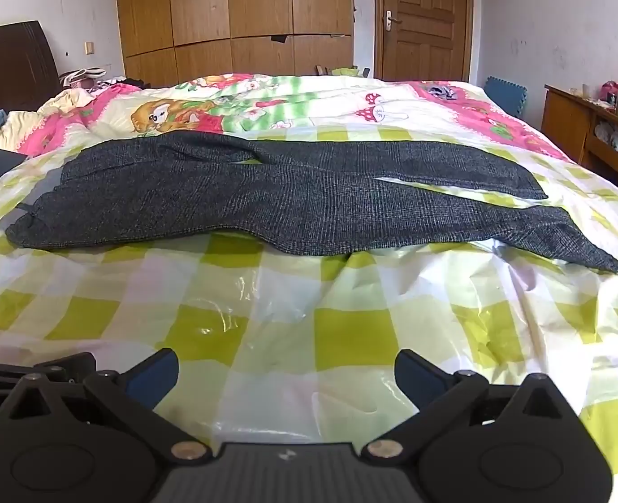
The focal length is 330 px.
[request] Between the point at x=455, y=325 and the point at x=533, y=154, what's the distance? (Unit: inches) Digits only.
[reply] 23.5
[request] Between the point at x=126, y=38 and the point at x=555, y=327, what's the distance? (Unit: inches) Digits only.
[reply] 107.3
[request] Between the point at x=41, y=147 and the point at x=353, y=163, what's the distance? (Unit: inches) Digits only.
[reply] 34.1
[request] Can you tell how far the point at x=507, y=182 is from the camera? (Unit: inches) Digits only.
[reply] 17.3
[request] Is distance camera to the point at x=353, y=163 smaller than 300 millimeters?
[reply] No
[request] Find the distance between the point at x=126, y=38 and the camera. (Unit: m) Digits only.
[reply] 1.811
